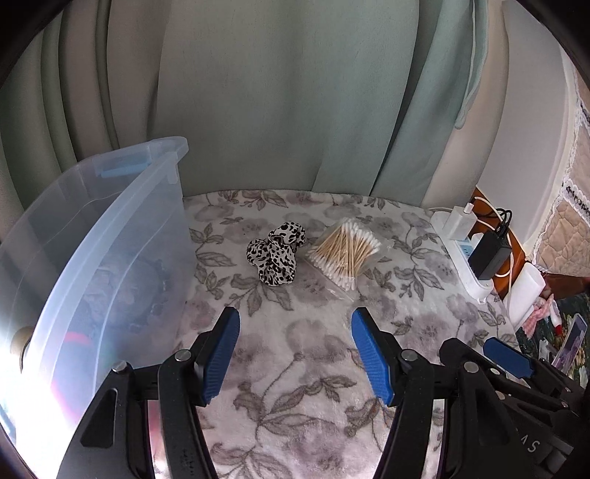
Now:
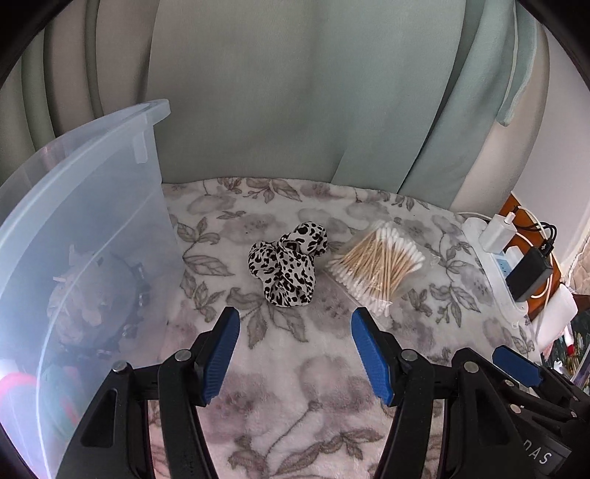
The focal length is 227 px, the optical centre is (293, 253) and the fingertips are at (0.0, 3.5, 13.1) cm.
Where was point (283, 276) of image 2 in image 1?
[272, 261]
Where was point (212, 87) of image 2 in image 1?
[212, 118]
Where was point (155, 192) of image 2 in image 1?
[176, 209]
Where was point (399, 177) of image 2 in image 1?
[369, 182]
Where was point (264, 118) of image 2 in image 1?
[254, 142]
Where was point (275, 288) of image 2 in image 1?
[267, 272]
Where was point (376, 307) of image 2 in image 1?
[344, 283]
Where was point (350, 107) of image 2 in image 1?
[323, 127]
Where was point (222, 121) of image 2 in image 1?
[221, 145]
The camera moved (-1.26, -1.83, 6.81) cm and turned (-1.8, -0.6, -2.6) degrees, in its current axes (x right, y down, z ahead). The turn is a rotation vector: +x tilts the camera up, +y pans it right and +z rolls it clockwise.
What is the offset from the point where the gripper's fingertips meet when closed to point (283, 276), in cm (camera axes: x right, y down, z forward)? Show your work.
Same point in image 1: (272, 261)
Lens distortion: small
With the camera's turn undone = (272, 261) rotated by (1.8, 0.6, 2.6) degrees = (274, 253)
Disparity in y = 253 - 276 = -23 px
Pixels from centre = 253 - 253 = 0 px
Depth = (focal length * move down - pixels from centre * move ahead) / disparity = (227 * (-1.83) - 0 * 6.81) / (-23) = (-415.41 - 0) / (-23) = -415.41 / (-23) = 18.1 cm
Right of the camera = (x - centre x) * depth / focal length = (283 - 293) * 18.1 / 227 = -0.8 cm
Down from the camera = (y - centre y) * depth / focal length = (276 - 253) * 18.1 / 227 = 1.8 cm
Offset = (right, down, depth) - fingertips = (-0.8, 1.8, 18.1) - (0.0, 3.5, 13.1) = (-0.8, -1.7, 5.0) cm
Would the fingertips close on that exact spot? no
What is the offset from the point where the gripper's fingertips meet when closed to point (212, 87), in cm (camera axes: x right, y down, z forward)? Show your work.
Same point in image 1: (212, 118)
Lens distortion: too large to triangulate
Depth: about 19.9 cm
Right of the camera: about -9.3 cm
Down from the camera: about -19.3 cm
Offset = (right, down, depth) - fingertips = (-9.3, -19.3, 19.9) - (0.0, 3.5, 13.1) = (-9.3, -22.8, 6.8) cm
Would the fingertips close on that exact spot? no
